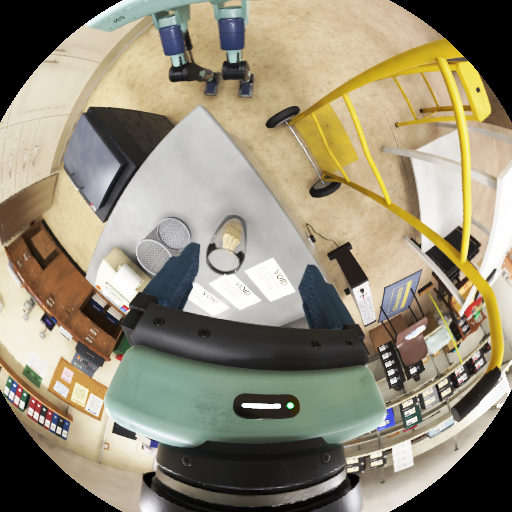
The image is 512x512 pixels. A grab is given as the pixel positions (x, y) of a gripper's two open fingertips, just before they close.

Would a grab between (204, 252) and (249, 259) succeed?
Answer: Yes

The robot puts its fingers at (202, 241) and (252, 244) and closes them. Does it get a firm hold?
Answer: Yes

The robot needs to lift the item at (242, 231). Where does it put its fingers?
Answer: [[202, 243], [250, 257]]

